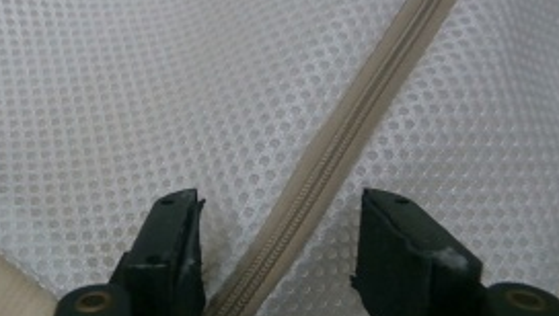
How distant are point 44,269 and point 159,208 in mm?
34

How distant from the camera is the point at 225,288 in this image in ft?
0.31

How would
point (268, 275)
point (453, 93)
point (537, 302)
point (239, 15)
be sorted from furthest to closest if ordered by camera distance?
point (239, 15), point (453, 93), point (268, 275), point (537, 302)

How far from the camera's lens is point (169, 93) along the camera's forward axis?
13.2 cm

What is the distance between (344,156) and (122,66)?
0.08m

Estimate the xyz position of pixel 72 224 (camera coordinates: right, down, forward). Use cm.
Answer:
(-5.0, 1.6, 10.4)

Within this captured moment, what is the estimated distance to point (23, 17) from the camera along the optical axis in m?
0.14

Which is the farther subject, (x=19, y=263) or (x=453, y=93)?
(x=453, y=93)

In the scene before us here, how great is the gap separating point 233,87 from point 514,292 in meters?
0.09

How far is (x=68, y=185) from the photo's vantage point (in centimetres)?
11.0

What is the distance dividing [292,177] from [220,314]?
0.04m

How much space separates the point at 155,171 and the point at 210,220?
2.3cm

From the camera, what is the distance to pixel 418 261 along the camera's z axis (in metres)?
0.07

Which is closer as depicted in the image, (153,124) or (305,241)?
(305,241)

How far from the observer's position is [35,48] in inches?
5.32

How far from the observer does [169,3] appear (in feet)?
0.52

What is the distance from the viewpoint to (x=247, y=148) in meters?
0.11

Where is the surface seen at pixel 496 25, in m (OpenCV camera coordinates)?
(0.061, -0.037, 0.135)

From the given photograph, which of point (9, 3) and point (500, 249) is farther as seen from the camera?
point (9, 3)

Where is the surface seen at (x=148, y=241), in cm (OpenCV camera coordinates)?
(-2.2, 1.4, 7.4)

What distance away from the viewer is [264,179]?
105 mm

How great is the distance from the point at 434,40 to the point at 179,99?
7.3 centimetres

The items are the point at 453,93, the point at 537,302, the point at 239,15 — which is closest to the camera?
the point at 537,302
